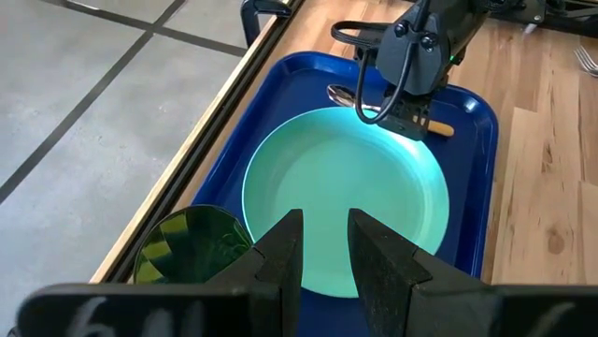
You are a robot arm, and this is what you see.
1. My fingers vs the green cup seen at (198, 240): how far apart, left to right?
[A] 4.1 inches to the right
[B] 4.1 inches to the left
B
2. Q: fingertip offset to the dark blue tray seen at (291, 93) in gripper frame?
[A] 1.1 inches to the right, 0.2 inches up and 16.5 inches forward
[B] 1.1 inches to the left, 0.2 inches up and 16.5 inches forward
B
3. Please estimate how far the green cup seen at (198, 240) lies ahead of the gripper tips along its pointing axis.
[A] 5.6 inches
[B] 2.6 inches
A
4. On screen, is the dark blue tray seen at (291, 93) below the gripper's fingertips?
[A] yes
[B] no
B
